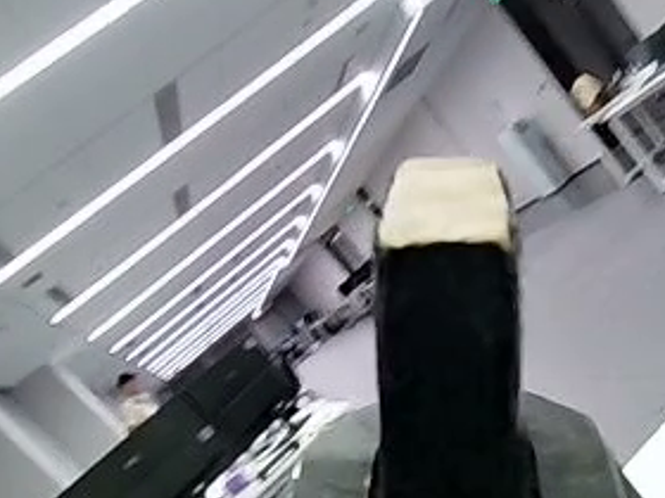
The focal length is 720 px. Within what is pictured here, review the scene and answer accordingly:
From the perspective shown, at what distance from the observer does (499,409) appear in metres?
0.065

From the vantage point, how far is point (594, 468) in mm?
68

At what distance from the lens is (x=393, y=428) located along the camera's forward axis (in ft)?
0.220

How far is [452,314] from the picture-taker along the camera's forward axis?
64 millimetres

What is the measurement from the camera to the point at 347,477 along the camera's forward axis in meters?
0.073

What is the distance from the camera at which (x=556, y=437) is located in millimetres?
74

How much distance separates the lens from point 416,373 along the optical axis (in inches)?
2.59

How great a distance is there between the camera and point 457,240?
6.4cm

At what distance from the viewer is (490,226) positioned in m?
0.065

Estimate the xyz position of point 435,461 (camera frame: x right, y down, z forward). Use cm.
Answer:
(1.0, 2.0, 6.7)
